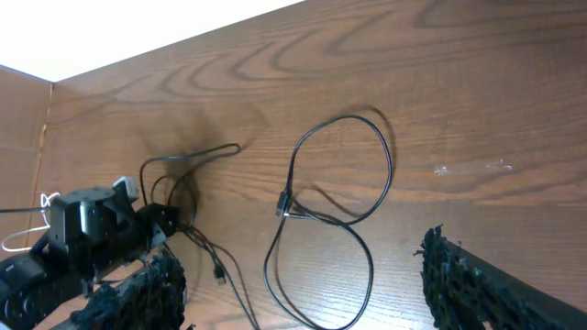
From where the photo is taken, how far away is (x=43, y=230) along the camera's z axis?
817 millimetres

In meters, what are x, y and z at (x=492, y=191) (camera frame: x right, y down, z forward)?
(0.242, 0.033, 0.354)

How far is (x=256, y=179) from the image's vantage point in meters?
0.512

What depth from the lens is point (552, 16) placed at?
0.351m

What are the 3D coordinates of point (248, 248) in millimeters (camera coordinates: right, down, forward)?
(-71, 144, 501)

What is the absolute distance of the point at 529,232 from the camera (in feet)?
1.089

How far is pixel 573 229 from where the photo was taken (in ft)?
1.034

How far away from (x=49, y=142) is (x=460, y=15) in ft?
3.506

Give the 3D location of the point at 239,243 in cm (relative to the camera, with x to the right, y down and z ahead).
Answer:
(-8.7, 13.7, 51.0)

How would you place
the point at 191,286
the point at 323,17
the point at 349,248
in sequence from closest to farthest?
the point at 349,248 → the point at 323,17 → the point at 191,286

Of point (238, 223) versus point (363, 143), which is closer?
point (363, 143)

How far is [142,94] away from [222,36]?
0.249 m

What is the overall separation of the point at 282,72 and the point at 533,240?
42.0 centimetres

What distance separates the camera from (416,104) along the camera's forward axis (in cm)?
40.9

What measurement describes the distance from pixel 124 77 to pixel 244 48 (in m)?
0.371

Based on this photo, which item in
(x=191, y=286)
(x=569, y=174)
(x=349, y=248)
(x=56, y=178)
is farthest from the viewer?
(x=56, y=178)

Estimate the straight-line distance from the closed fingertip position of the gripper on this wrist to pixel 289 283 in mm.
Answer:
393

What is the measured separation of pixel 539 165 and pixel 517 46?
149mm

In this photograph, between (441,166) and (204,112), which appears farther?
(204,112)

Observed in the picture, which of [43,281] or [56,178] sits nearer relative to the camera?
[43,281]

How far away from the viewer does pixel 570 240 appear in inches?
12.41

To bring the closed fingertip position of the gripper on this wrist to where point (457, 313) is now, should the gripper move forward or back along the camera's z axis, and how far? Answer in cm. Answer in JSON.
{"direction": "back", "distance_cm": 2.9}

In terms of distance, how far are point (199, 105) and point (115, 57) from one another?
0.332 m

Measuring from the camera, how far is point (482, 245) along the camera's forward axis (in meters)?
0.350

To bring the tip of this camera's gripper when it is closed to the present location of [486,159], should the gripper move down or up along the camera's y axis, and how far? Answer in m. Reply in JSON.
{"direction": "up", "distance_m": 0.040}

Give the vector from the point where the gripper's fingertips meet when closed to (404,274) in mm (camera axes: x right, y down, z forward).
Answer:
(149, 109, 290)

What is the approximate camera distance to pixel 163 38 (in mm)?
655
